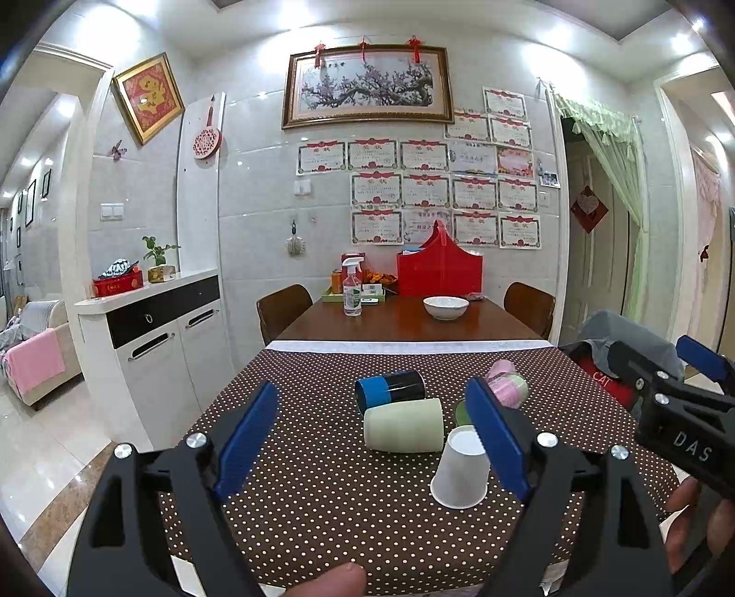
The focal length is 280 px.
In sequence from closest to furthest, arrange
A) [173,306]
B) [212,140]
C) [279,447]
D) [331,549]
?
[331,549] → [279,447] → [173,306] → [212,140]

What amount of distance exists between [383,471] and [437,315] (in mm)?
711

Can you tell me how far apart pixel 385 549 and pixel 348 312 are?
893mm

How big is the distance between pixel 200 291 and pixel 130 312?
544 millimetres

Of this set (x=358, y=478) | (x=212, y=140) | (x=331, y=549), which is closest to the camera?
(x=331, y=549)

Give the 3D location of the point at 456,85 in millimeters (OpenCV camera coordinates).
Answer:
(511, -1301, 1224)

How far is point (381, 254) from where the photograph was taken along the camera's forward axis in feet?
4.98

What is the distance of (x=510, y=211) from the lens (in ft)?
4.62

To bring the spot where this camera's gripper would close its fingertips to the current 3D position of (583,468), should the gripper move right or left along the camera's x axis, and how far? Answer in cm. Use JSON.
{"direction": "right", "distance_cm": 6.5}

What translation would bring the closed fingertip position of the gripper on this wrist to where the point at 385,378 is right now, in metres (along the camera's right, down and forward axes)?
(0.027, 0.085, 0.338)

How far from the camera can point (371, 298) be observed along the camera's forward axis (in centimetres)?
128.0

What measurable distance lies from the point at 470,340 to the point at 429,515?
1.944ft

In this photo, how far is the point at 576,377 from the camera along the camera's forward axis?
51.5 centimetres

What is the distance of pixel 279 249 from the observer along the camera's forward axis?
154.2 cm

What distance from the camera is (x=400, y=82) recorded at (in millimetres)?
1240

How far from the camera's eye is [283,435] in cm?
40.7

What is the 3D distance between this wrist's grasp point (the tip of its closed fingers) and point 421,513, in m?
0.25

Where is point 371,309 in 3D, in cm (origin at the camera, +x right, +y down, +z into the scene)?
(0.7, 0.8, 115.3)

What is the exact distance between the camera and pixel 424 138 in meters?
1.34

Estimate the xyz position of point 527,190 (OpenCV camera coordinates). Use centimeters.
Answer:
(92.1, -68.0, 136.6)

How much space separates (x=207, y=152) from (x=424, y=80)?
53.83 inches

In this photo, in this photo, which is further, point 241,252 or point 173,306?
point 241,252

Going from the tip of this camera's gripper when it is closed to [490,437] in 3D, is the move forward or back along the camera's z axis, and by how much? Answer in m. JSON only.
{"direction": "back", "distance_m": 0.044}

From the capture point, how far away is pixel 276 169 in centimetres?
142.5

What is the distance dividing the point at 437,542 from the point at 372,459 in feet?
0.53

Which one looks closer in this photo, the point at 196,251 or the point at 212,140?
the point at 212,140
